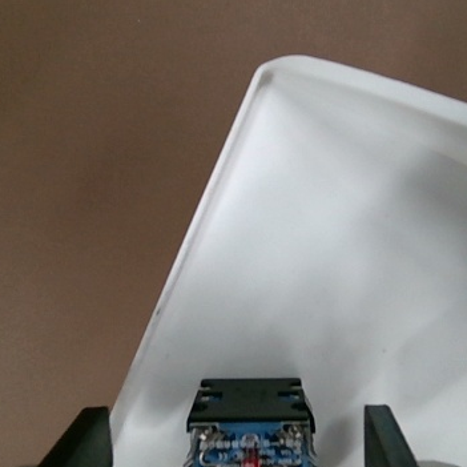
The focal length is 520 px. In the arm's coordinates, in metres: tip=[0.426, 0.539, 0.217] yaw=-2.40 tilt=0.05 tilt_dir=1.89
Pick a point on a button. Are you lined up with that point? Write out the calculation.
Button: pixel (246, 462)
Where the gripper would land: (236, 421)
Gap right in the picture: about 0.004 m
Gap up in the picture: about 0.002 m
Picture right, in the arm's axes = (cos(yaw), sin(yaw)) = (cos(-2.40), sin(-2.40)) = (-0.737, -0.675)
Picture up, in the arm's axes = (-sin(yaw), cos(yaw)) = (0.675, -0.737)
Move = gap right * picture right + gap up * picture up = 0.004 * (-0.737, -0.675) + 0.002 * (0.675, -0.737) = (-0.002, -0.004) m
New position = tip + move = (0.426, 0.539) + (-0.002, -0.004) = (0.424, 0.535) m
Distance to move = sqrt((-0.002)^2 + (-0.004)^2) = 0.004 m
Lined up (within 0.02 m)? 0.004 < 0.02, so yes
